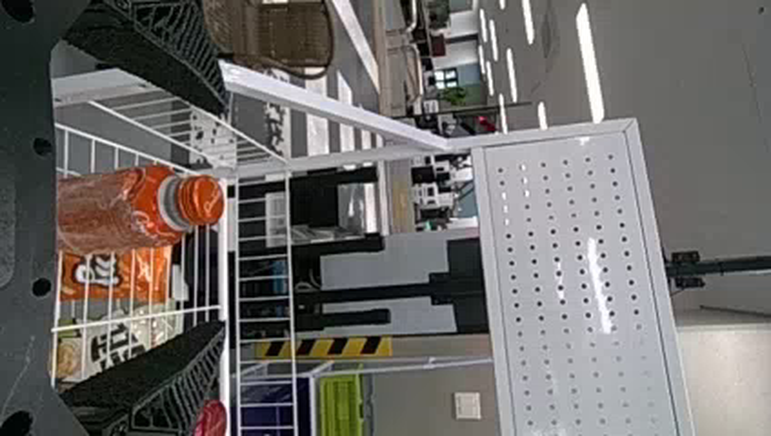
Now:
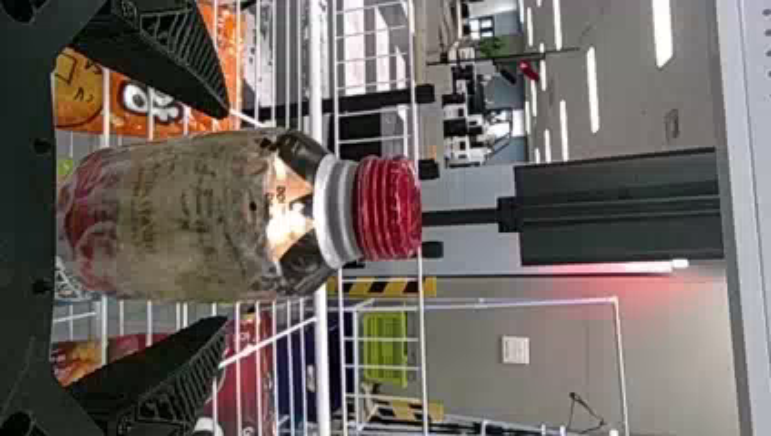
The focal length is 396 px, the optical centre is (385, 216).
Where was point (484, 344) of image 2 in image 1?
[439, 400]
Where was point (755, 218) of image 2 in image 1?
[506, 363]
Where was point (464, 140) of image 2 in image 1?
[432, 186]
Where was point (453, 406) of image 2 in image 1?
out of view
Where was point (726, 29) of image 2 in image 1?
[484, 234]
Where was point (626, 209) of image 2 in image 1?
hidden
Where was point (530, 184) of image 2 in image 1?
[459, 258]
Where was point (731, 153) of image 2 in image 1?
[490, 317]
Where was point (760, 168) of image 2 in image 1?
[507, 328]
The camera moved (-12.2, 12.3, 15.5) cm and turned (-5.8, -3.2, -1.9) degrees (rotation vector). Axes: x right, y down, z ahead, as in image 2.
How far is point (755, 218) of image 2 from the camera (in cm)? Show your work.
In image 1: (506, 363)
Lens distortion: small
With the camera's turn undone = (506, 363) rotated by (5.8, 3.2, 1.9) degrees = (522, 325)
Parallax in x = 522 - 755 = -233 px
Pixels from centre = 522 - 385 = 137 px
Depth = (focal length * move right - pixels from centre * move ahead) / parallax = (396 * (-12.2) - 137 * 15.5) / (-233) = (-4831.2 - 2123.5) / (-233) = -6954.7 / (-233) = 29.8 cm
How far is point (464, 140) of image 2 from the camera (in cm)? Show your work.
In image 1: (432, 186)
Lens distortion: small
With the camera's turn undone = (432, 186) rotated by (5.8, 3.2, 1.9) degrees = (457, 147)
Parallax in x = 457 - 464 = -7 px, too small to triangulate
Estimated depth ~ 813.3 cm
